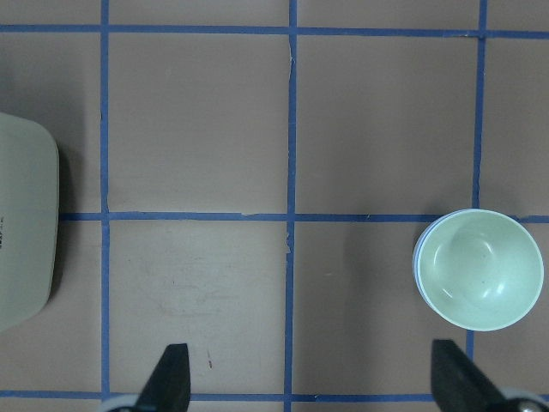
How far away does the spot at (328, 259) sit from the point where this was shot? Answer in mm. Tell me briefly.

Depth: 514 mm.

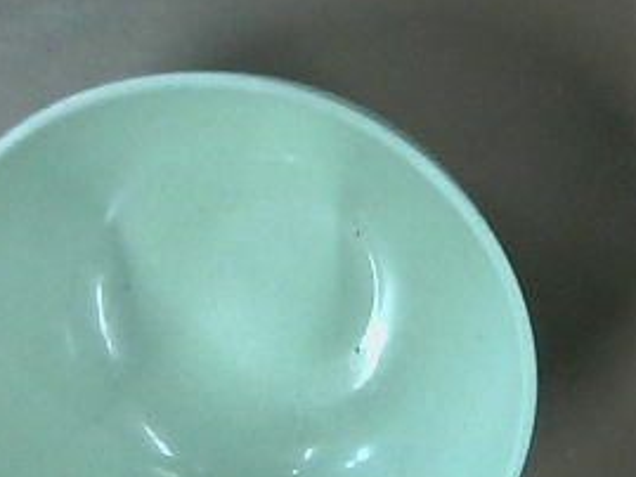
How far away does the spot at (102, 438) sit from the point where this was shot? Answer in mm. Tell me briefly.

Depth: 283 mm.

